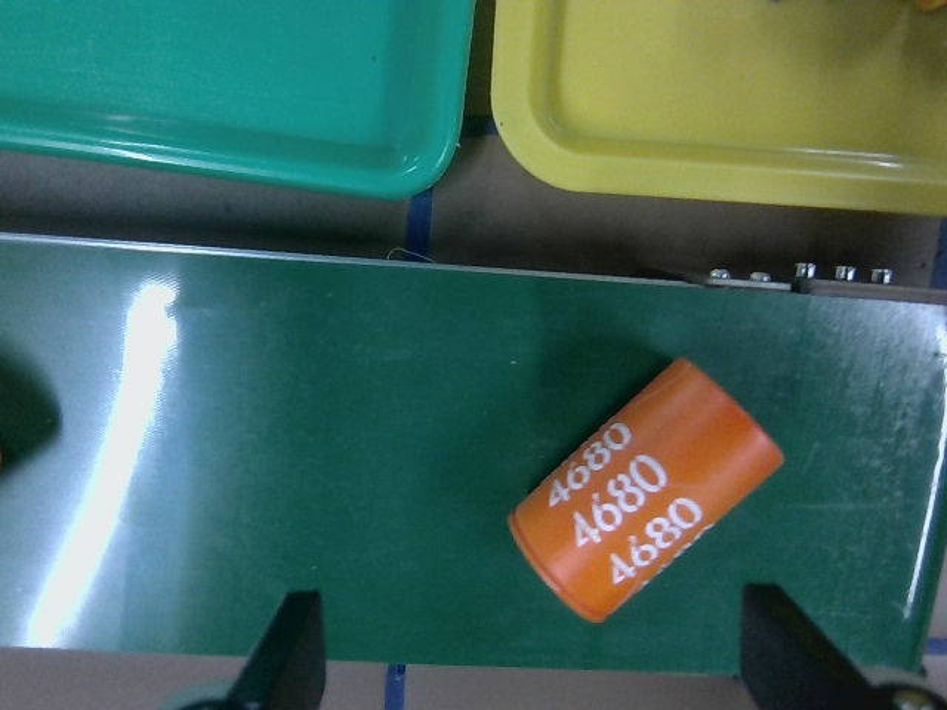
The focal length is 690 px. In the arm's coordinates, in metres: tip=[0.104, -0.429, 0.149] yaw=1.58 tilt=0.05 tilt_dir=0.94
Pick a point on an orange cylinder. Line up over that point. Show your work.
Orange cylinder: pixel (682, 454)
Spot straight below the gripper: (500, 485)
Error right in the image: about 0.053 m
Error up in the image: about 0.018 m
Image right, in the arm's axes = (cos(yaw), sin(yaw)) = (cos(1.58), sin(1.58)) = (-0.009, 1.000)
Image up, in the arm's axes = (-sin(yaw), cos(yaw)) = (-1.000, -0.009)
Move = error right * image right + error up * image up = 0.053 * (-0.009, 1.000) + 0.018 * (-1.000, -0.009) = (-0.018, 0.053) m
Target = tip + move = (0.104, -0.429) + (-0.018, 0.053) = (0.086, -0.376) m
Length of the move = sqrt((-0.018)^2 + 0.053^2) = 0.056 m
Lined up to begin with (within 0.02 m)? 0.056 >= 0.02, so no
